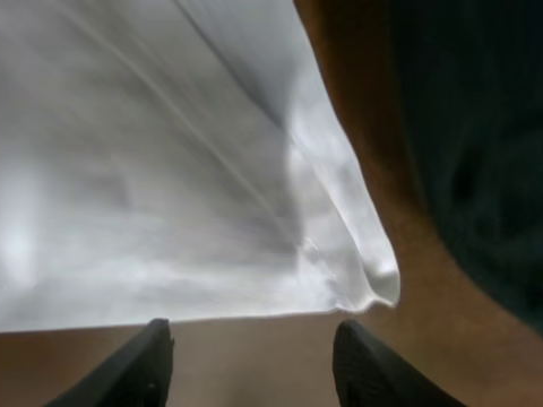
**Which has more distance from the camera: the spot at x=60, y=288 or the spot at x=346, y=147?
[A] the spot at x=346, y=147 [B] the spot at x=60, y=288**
B

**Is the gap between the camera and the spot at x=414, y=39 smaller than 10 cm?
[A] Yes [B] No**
A

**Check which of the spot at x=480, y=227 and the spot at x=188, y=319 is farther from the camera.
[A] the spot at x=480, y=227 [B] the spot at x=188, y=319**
B

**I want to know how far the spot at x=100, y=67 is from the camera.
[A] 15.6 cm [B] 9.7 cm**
B

